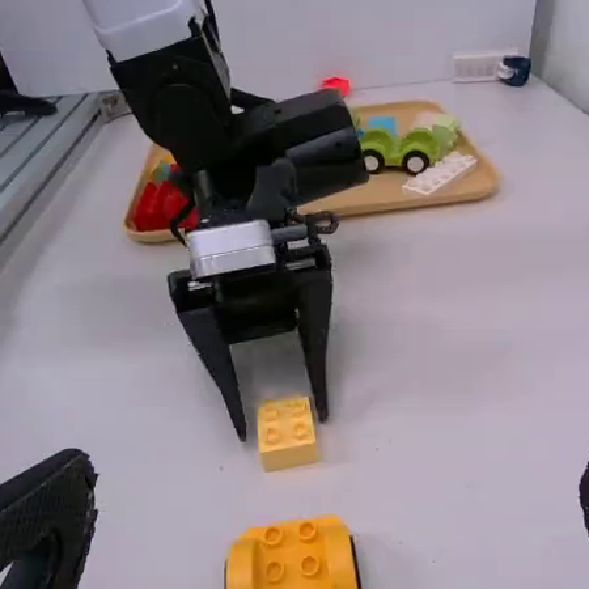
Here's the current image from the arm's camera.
1. The yellow block at (x=285, y=419) less wide than 2 centimetres? Return a boolean.
false
2. Give me the direct distance from the wooden tray at (x=381, y=195) to the yellow block at (x=285, y=419). [centimetres] Digits only.
29.5
3. What's nearer the camera in this picture, the wooden tray at (x=381, y=195) or the yellow block at (x=285, y=419)?
yellow block
